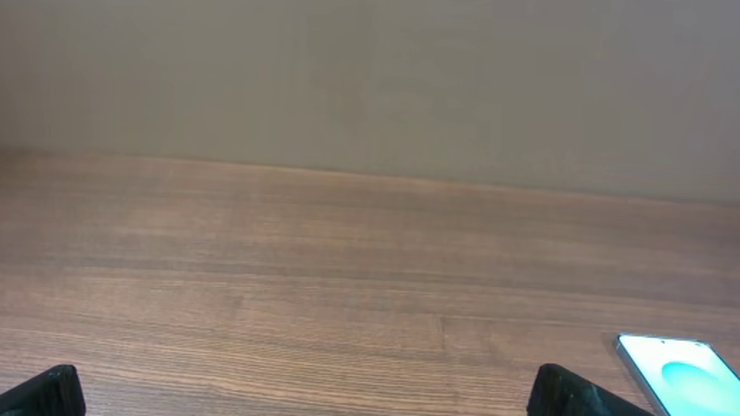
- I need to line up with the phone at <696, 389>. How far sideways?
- 267 millimetres right
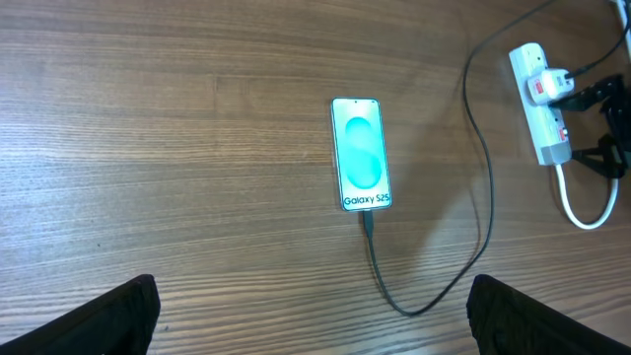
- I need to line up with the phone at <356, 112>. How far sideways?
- 52 millimetres right
